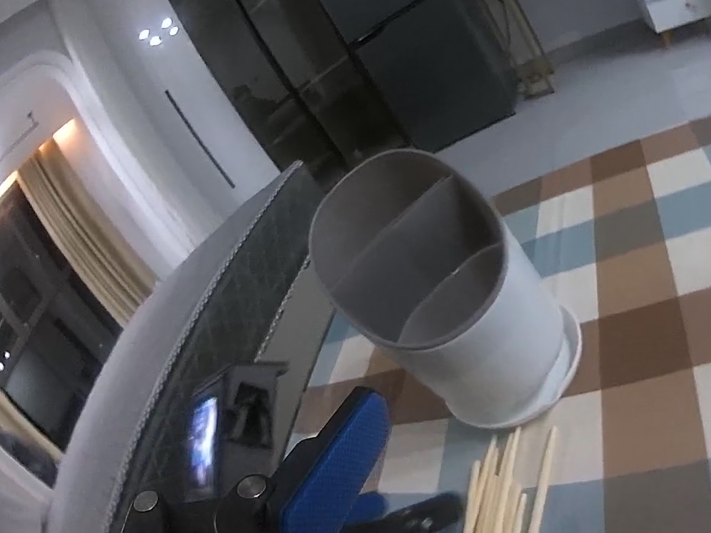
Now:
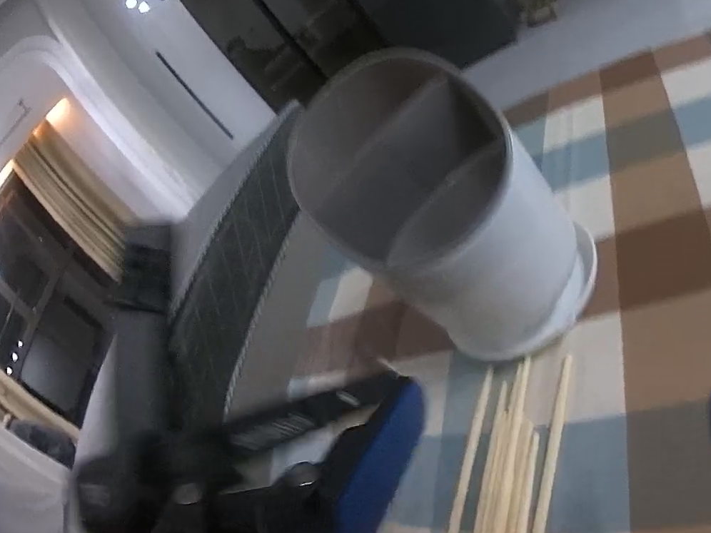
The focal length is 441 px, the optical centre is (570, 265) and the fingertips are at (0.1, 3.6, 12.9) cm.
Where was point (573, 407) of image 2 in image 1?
[556, 472]
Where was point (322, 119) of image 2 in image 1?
[340, 204]
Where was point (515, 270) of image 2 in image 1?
[508, 352]
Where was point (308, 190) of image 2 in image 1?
[326, 270]
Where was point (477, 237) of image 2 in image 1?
[476, 323]
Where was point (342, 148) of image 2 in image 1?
[358, 233]
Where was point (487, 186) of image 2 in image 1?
[486, 279]
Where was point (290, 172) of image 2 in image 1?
[311, 251]
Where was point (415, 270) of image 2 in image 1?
[420, 349]
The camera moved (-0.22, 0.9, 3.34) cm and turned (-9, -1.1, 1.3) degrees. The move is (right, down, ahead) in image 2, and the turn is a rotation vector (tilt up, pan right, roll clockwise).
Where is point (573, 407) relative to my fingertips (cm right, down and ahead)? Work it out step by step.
Same point in image 1: (556, 472)
Lens distortion: too large to triangulate
Depth ~ 23.3 cm
Right of the camera ~ 0.2 cm
Down from the camera ~ 7.8 cm
Offset = (right, down, depth) - fingertips = (0.2, 7.8, 23.3) - (0.1, 3.6, 12.9) = (0.1, 4.2, 10.4) cm
Is that point where the fingertips would close? no
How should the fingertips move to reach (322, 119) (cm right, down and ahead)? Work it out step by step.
Same point in image 1: (340, 204)
Lens distortion: too large to triangulate
Depth ~ 21.3 cm
Right of the camera ~ -14.2 cm
Down from the camera ~ -8.3 cm
Offset = (right, down, depth) - fingertips = (-14.2, -8.3, 21.3) - (0.1, 3.6, 12.9) = (-14.3, -11.9, 8.4) cm
Is that point where the fingertips would close? no
